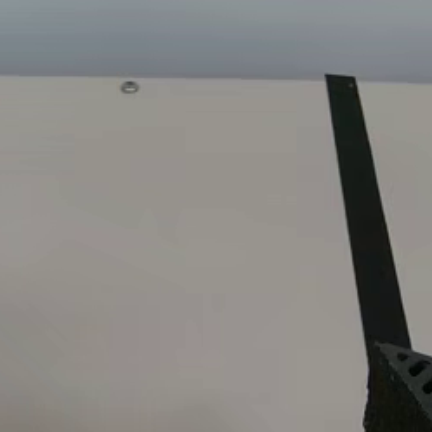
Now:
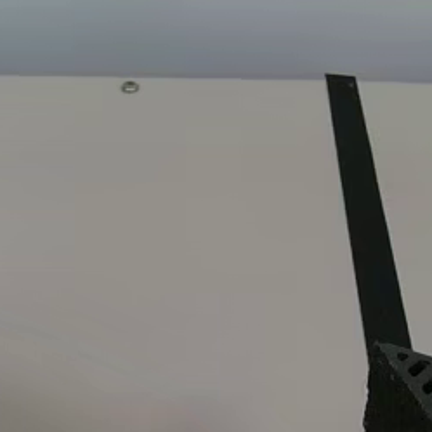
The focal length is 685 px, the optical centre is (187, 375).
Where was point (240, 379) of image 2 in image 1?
[240, 380]
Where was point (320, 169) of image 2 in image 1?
[320, 170]
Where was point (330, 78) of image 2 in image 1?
[329, 79]
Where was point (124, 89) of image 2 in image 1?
[123, 89]
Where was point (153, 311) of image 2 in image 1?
[153, 312]
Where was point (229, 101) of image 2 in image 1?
[229, 102]
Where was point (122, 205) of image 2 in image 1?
[122, 206]
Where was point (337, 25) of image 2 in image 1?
[337, 25]
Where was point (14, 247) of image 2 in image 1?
[14, 248]
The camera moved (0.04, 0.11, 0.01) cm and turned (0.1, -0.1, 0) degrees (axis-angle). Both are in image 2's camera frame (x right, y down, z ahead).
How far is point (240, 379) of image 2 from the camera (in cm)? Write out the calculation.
Same point in image 1: (240, 380)
Lens distortion: small
Without the rotation = (240, 380) rotated by (-0.1, 0.1, 0) degrees = (241, 381)
Shift in y = 381 - 379 = 2 px, too small to triangulate
Estimated depth ≈ 35.2 cm
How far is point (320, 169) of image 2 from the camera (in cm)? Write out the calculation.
Same point in image 1: (320, 170)
Lens distortion: small
Without the rotation = (320, 170) rotated by (-0.1, 0.1, 0) degrees = (321, 171)
Shift in y = 171 - 169 = 2 px, too small to triangulate
Estimated depth ≈ 46.3 cm
